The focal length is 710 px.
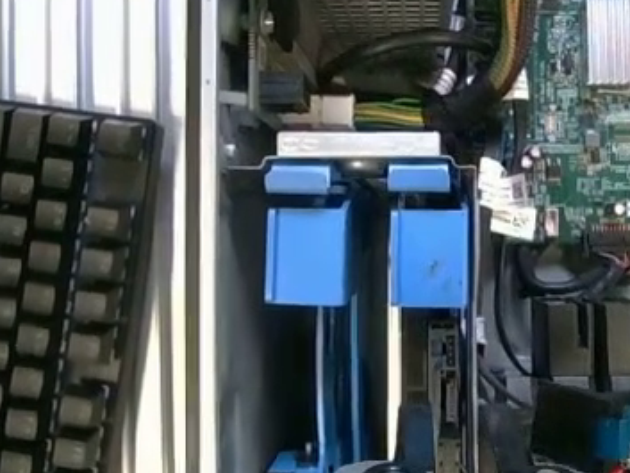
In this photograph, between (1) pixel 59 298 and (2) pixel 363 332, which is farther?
(1) pixel 59 298

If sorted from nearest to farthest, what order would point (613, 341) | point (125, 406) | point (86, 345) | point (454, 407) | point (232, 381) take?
point (454, 407) < point (232, 381) < point (613, 341) < point (86, 345) < point (125, 406)

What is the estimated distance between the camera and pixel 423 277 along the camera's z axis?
0.190 m

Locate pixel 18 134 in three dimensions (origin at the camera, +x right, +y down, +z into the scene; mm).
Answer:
(-135, -47, 340)

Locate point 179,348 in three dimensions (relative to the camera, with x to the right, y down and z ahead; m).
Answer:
(-0.067, 0.056, 0.367)

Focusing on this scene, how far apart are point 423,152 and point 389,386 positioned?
67 mm

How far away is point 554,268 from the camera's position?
32.0cm

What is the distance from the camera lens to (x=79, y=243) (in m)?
0.338

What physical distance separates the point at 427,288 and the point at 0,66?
289 mm

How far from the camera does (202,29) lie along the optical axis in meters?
0.185

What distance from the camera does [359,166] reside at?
202 mm

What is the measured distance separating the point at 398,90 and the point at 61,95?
0.174m

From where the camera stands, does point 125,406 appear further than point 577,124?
Yes

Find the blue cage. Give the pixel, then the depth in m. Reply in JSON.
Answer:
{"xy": [366, 252], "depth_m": 0.224}

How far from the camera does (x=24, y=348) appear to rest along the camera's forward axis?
338mm

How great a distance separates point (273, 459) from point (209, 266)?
97 millimetres

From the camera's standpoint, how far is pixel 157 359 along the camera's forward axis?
0.367 metres

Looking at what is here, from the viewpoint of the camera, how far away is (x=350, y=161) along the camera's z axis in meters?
0.197

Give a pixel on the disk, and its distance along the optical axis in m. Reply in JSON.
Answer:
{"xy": [450, 398], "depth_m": 0.194}
